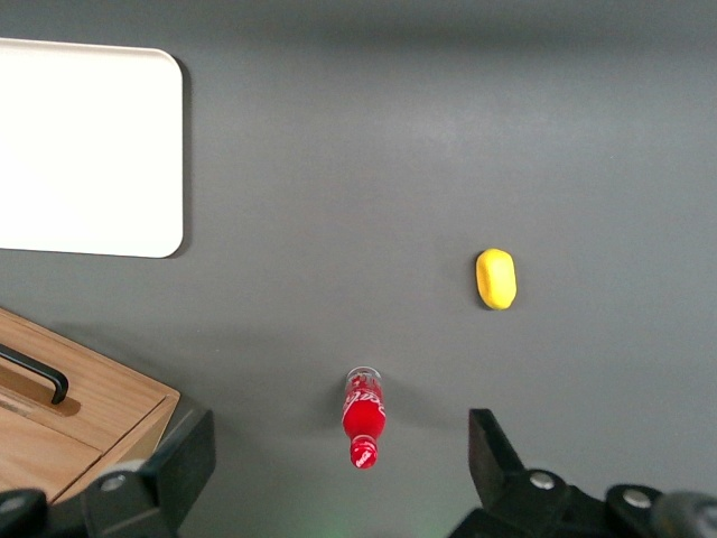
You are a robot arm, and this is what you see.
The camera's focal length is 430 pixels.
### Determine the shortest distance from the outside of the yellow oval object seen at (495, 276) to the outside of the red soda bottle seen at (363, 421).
~17.3 cm

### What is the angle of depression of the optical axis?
~81°

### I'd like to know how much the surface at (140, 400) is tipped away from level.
~89°

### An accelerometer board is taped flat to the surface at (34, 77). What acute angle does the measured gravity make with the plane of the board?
~90°

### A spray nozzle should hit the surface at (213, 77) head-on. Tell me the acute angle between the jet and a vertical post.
~0°

